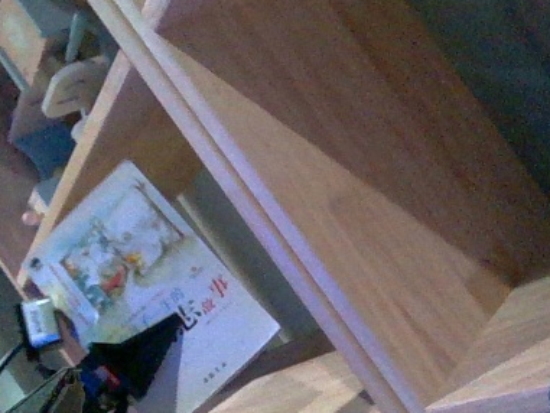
- So how far away from us is point (84, 228) in this picture?
- 51.2 centimetres
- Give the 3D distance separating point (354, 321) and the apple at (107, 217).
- I don't see the apple anywhere in the frame.
- Find the depth of the shelf at (280, 195).
- 38.4 centimetres
